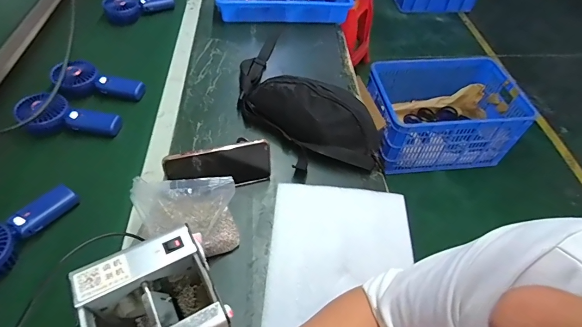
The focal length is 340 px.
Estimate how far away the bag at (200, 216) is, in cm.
50.0
